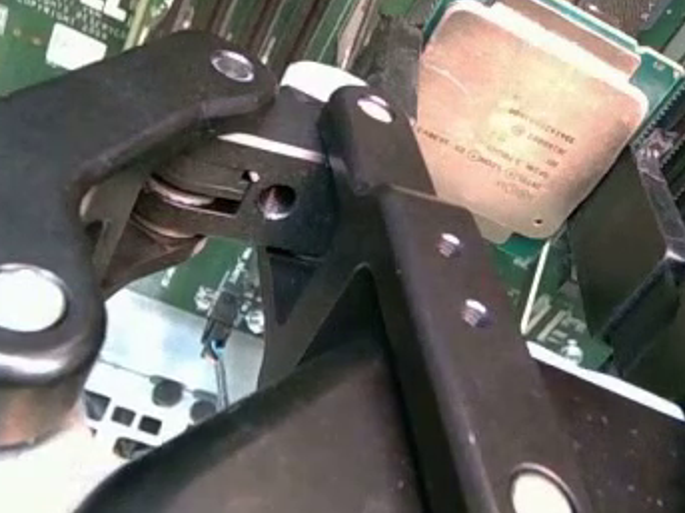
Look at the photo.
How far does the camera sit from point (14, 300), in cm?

Around 6.3 centimeters

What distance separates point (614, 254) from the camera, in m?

Around 0.133 meters

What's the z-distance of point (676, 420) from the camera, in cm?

Around 8.7 centimeters

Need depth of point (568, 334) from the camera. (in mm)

Around 250 millimeters

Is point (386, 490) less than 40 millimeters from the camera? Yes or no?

No

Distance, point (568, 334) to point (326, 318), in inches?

Around 6.9 inches

